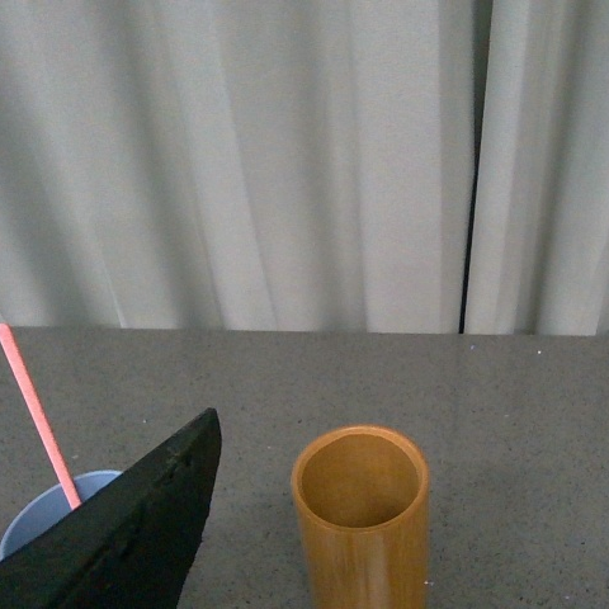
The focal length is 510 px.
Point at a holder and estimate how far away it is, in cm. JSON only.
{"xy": [359, 513], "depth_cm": 34.1}
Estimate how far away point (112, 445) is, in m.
0.503
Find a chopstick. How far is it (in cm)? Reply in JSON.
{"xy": [36, 411], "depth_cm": 31.3}
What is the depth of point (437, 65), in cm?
49.2
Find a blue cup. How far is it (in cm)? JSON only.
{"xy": [52, 500], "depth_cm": 32.0}
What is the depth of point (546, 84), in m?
0.518
